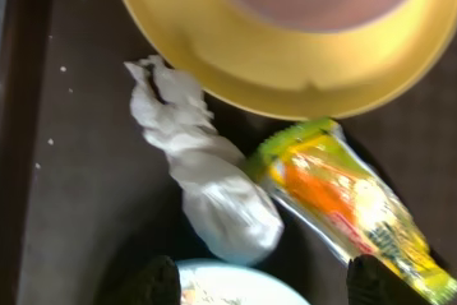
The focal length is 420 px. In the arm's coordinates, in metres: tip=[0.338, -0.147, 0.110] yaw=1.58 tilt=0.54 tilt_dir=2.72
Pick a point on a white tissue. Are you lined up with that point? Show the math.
White tissue: at (229, 208)
Spot straight below the gripper: (207, 213)
Gap right in the image ≈ 0.008 m
Gap up in the image ≈ 0.003 m
Image right, in the arm's axes = (cos(yaw), sin(yaw)) = (cos(1.58), sin(1.58)) = (-0.009, 1.000)
Image up, in the arm's axes = (-sin(yaw), cos(yaw)) = (-1.000, -0.009)
Move = gap right · image right + gap up · image up = 0.008 · (-0.009, 1.000) + 0.003 · (-1.000, -0.009) = (-0.003, 0.008) m
Target = tip + move = (0.338, -0.147) + (-0.003, 0.008) = (0.335, -0.139) m
Distance to move = √((-0.003)² + 0.008²) = 0.009 m
Lined up (within 0.02 m)? 0.009 < 0.02, so yes
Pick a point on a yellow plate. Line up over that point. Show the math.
Yellow plate: at (291, 74)
Spot straight below the gripper: (207, 213)
Gap right in the image ≈ 0.044 m
Gap up in the image ≈ 0.067 m
Image right, in the arm's axes = (cos(yaw), sin(yaw)) = (cos(1.58), sin(1.58)) = (-0.009, 1.000)
Image up, in the arm's axes = (-sin(yaw), cos(yaw)) = (-1.000, -0.009)
Move = gap right · image right + gap up · image up = 0.044 · (-0.009, 1.000) + 0.067 · (-1.000, -0.009) = (-0.067, 0.043) m
Target = tip + move = (0.338, -0.147) + (-0.067, 0.043) = (0.271, -0.104) m
Distance to move = √((-0.067)² + 0.043²) = 0.080 m
Lined up before moving (within 0.02 m)? 0.080 ≥ 0.02, so no
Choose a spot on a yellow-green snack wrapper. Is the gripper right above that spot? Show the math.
Yellow-green snack wrapper: at (305, 166)
Spot straight below the gripper: (207, 213)
Gap right in the image ≈ 0.047 m
Gap up in the image ≈ 0.021 m
Image right, in the arm's axes = (cos(yaw), sin(yaw)) = (cos(1.58), sin(1.58)) = (-0.009, 1.000)
Image up, in the arm's axes = (-sin(yaw), cos(yaw)) = (-1.000, -0.009)
Move = gap right · image right + gap up · image up = 0.047 · (-0.009, 1.000) + 0.021 · (-1.000, -0.009) = (-0.021, 0.047) m
Target = tip + move = (0.338, -0.147) + (-0.021, 0.047) = (0.317, -0.100) m
Distance to move = √((-0.021)² + 0.047²) = 0.051 m
Lined up (within 0.02 m)? 0.051 ≥ 0.02, so no
